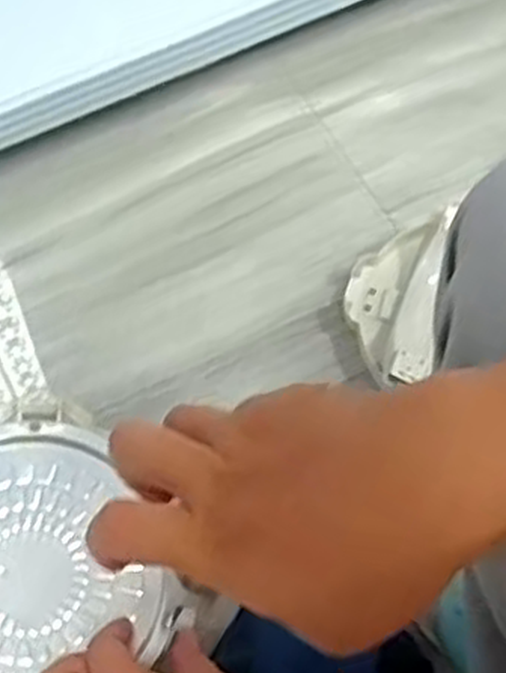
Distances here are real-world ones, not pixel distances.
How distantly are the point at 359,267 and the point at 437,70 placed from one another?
0.275 meters

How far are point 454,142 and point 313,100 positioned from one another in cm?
15.1

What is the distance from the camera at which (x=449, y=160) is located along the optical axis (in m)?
0.959

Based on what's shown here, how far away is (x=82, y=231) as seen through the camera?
89.7 cm

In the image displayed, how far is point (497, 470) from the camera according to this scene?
0.937 feet

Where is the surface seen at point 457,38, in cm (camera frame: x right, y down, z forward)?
(21.9, -32.3, 101.7)

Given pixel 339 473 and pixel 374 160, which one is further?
pixel 374 160

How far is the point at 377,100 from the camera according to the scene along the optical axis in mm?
978

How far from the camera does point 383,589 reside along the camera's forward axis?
0.299 meters

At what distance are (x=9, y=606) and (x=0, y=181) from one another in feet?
1.527

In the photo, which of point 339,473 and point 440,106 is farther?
point 440,106

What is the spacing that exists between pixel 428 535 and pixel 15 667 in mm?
344

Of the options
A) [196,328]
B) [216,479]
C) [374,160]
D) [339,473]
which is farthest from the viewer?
[374,160]

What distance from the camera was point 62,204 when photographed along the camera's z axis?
0.896m

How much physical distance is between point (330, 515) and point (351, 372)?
540mm

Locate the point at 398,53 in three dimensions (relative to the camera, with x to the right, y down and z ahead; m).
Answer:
(0.155, -0.304, 1.003)

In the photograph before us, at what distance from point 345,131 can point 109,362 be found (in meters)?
0.351

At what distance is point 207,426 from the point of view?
0.357 meters

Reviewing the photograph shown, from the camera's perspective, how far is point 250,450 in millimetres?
332

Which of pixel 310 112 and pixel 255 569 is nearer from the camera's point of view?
pixel 255 569

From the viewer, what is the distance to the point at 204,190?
93.3 cm

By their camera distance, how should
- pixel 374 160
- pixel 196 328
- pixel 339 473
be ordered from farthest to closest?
1. pixel 374 160
2. pixel 196 328
3. pixel 339 473

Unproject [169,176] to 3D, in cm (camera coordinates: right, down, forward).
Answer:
(-8.5, -16.2, 93.1)
